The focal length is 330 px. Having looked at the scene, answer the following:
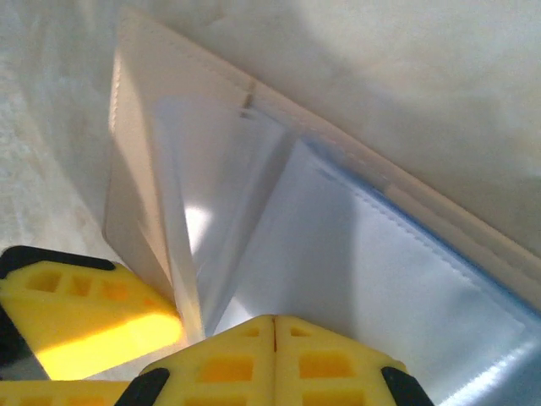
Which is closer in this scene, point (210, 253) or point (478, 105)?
point (478, 105)

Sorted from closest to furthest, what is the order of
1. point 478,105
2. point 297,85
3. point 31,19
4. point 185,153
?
point 478,105
point 297,85
point 185,153
point 31,19

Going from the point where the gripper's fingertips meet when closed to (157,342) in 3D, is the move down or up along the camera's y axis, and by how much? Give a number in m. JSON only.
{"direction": "down", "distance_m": 0.021}

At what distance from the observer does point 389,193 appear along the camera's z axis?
77 millimetres

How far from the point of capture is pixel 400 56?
2.74 inches

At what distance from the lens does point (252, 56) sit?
93 millimetres

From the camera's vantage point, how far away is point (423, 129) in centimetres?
7.0

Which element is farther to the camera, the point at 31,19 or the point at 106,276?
the point at 31,19

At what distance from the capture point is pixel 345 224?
8.2cm

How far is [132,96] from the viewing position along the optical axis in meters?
0.134

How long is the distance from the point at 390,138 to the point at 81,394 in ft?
0.344

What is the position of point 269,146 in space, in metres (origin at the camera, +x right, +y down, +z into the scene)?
(0.000, -0.017, 0.094)

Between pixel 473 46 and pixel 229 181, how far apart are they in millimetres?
73

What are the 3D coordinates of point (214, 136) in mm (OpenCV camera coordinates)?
(-18, -23, 109)

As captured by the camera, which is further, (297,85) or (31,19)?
(31,19)

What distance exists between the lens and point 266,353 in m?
0.069

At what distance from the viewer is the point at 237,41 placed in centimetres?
9.6

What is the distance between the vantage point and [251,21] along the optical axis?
0.091 metres

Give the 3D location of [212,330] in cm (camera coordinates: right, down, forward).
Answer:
(-2.2, 4.7, 12.6)

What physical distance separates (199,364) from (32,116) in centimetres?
21.3

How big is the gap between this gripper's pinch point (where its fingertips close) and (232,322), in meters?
0.027

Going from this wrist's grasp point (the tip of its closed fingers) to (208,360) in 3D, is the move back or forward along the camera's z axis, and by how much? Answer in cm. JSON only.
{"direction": "back", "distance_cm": 2.4}

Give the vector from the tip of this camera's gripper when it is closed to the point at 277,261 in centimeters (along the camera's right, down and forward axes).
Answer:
(0.1, -1.9, 0.4)

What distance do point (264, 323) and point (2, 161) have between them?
0.946 ft

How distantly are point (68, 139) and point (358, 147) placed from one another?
168mm

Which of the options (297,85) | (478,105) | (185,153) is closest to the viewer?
(478,105)

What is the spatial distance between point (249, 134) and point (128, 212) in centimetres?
8.4
